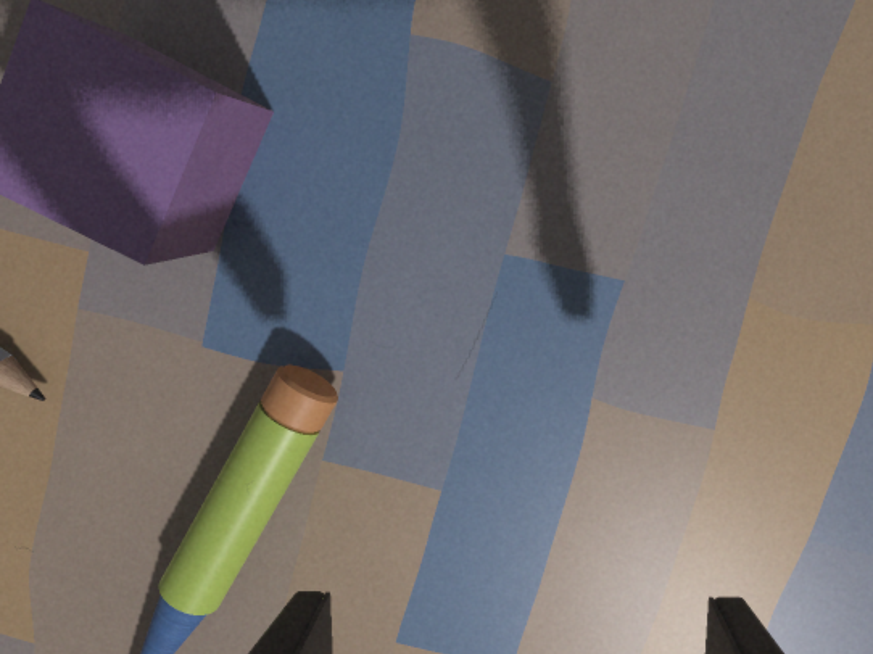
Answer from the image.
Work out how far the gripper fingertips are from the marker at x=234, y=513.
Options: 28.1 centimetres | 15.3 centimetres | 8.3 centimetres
8.3 centimetres
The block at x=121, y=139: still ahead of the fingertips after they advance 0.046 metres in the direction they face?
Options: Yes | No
No
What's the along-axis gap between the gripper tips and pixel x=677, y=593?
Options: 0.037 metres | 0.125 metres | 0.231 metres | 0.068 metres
0.068 metres
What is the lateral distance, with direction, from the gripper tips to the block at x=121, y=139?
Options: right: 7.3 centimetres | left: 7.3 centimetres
left: 7.3 centimetres
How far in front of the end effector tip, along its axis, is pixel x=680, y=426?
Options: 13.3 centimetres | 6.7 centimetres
6.7 centimetres
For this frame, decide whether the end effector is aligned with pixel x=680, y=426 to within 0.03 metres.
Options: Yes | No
No
